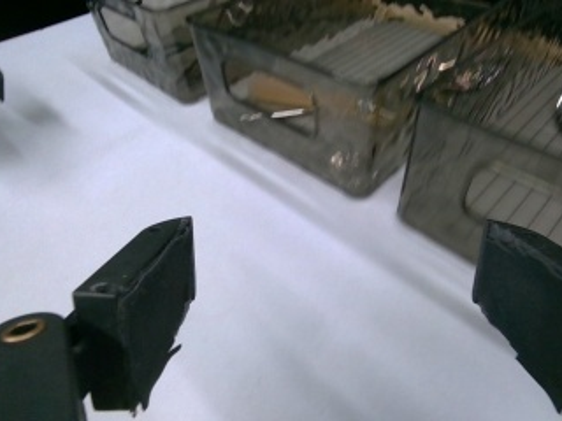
far object the surface at column 58, row 28 vs the surface at column 482, row 106:
The surface at column 58, row 28
depth reading for the surface at column 16, row 74:
40 cm
farther from camera (the surface at column 301, row 220 vs the surface at column 369, row 114):
The surface at column 301, row 220
the surface at column 417, row 286 distance to camera:
19 cm
point-to-point distance the surface at column 482, row 106–the surface at column 16, row 74:
44 cm
the surface at column 123, row 295 distance from lens:
6 cm
